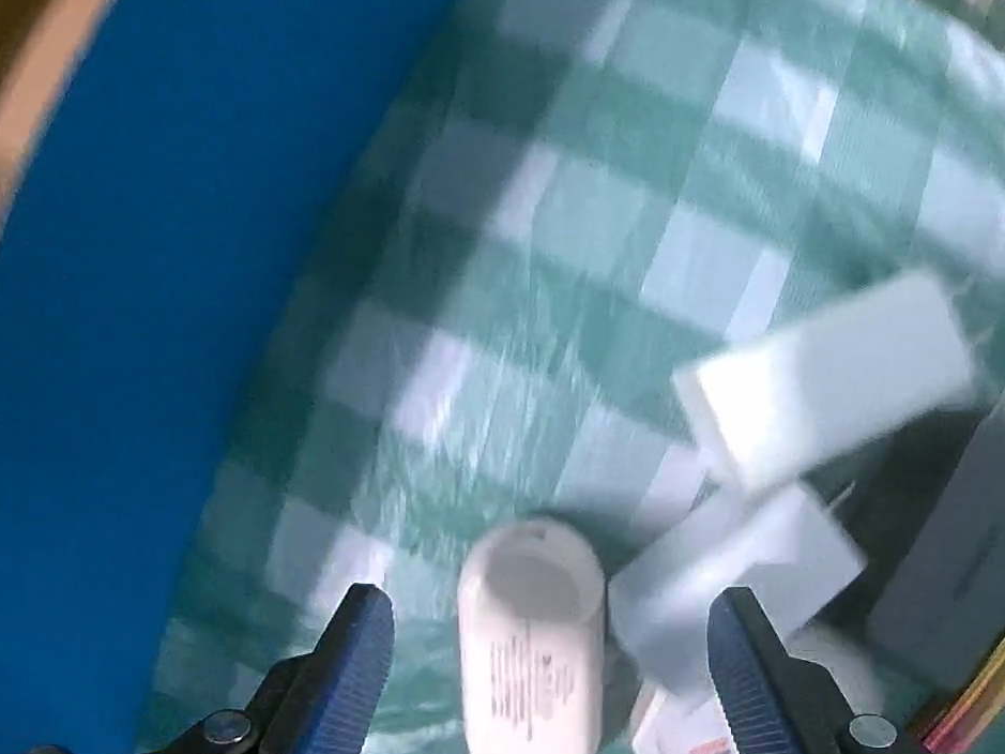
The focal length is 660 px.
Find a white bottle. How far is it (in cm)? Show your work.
Pixel: (532, 666)
Endpoints: (459, 661), (605, 655)
Apparent size = √((605 - 459)² + (661 - 655)²) = 146 px
Physical size ≈ 3.5 cm
Depth = focal length · physical size / apparent size = 660 · 3.5 / 146 = 15.8 cm
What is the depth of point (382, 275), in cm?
17.3
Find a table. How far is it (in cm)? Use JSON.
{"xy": [685, 193], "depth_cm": 16.7}
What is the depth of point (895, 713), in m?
0.17
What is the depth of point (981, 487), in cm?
13.0
